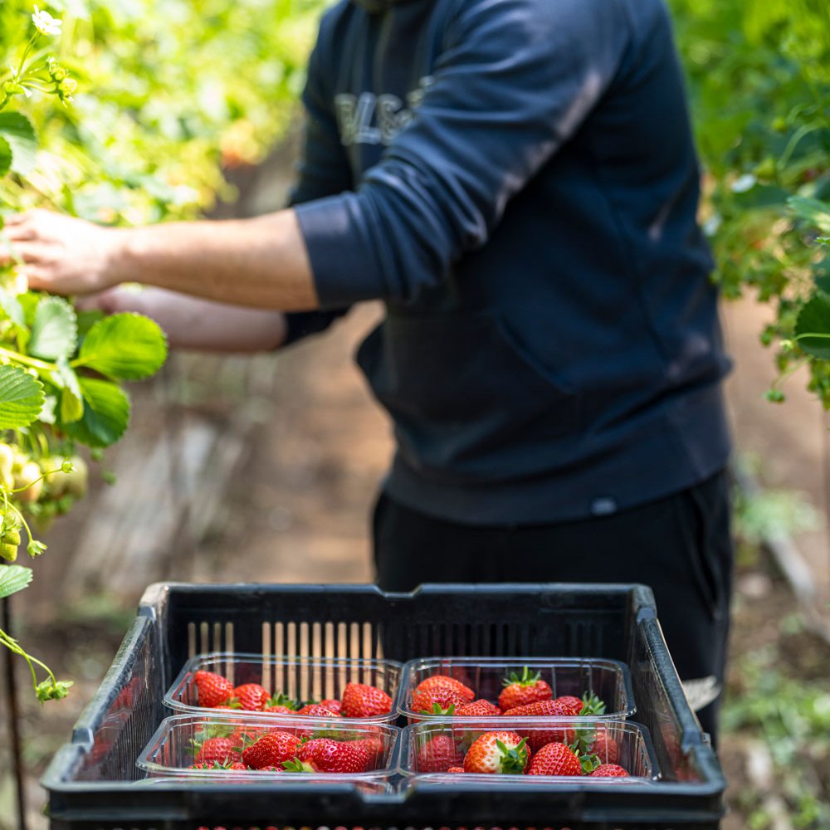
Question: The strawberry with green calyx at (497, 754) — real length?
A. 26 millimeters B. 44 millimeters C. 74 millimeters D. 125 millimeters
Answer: B

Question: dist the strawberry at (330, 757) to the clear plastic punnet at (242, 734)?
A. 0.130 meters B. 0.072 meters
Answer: B

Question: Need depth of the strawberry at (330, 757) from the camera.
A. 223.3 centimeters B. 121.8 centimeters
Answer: B

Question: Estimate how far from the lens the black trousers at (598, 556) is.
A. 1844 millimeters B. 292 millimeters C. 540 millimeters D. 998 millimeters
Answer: A

